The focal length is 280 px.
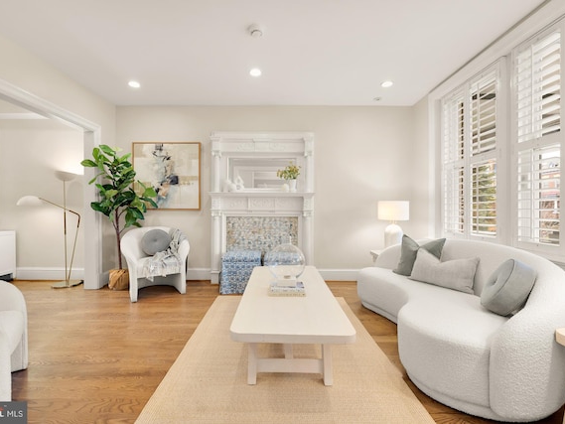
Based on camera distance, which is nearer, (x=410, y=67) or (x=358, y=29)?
(x=358, y=29)

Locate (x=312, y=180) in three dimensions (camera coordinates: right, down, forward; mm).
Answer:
(444, -482, 4285)

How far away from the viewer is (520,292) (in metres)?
1.78

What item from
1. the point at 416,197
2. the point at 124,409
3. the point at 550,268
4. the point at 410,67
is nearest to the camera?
the point at 124,409

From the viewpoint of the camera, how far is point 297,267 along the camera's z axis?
2.34m

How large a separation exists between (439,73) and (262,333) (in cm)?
351

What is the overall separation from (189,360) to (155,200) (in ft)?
9.56

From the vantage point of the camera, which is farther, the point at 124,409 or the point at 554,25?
the point at 554,25

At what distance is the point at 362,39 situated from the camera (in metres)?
2.63

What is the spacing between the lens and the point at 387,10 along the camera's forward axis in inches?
89.1

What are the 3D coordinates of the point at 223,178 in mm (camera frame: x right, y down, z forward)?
(-910, -522, 4342)

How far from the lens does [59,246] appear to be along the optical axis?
4.25 metres

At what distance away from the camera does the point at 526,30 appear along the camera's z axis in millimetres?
2363

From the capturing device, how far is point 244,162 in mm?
4331

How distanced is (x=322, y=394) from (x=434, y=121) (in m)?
3.63

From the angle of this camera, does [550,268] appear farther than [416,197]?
No

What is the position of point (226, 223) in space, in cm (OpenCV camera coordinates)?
(-86, 18, 431)

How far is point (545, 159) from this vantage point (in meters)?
2.29

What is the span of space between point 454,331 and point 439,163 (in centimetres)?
274

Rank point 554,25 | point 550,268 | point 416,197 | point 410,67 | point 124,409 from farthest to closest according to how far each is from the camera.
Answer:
point 416,197, point 410,67, point 554,25, point 550,268, point 124,409

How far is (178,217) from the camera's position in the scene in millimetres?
4349

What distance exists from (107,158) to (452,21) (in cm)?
427

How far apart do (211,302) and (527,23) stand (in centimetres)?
400
